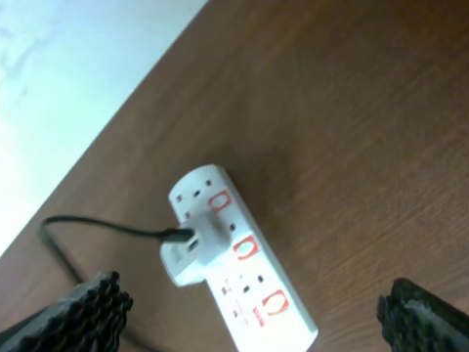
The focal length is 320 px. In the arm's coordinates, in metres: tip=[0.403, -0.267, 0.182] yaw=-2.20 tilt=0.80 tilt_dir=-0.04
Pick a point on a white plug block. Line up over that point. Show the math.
White plug block: pixel (183, 256)
Spot straight below the gripper: (375, 262)
Gap right in the picture ~ -0.156 m
Gap up in the picture ~ 0.002 m
Picture right, in the arm's axes = (cos(yaw), sin(yaw)) = (cos(-2.20), sin(-2.20)) = (-0.589, -0.808)
Picture up, in the arm's axes = (-sin(yaw), cos(yaw)) = (0.808, -0.589)
Move = gap right * picture right + gap up * picture up = -0.156 * (-0.589, -0.808) + 0.002 * (0.808, -0.589) = (0.093, 0.125) m
New position = tip + move = (0.403, -0.267) + (0.093, 0.125) = (0.496, -0.142) m
Length of the move = sqrt(0.093**2 + 0.125**2) = 0.156 m
Lined up to begin with (within 0.02 m)? 0.156 >= 0.02, so no
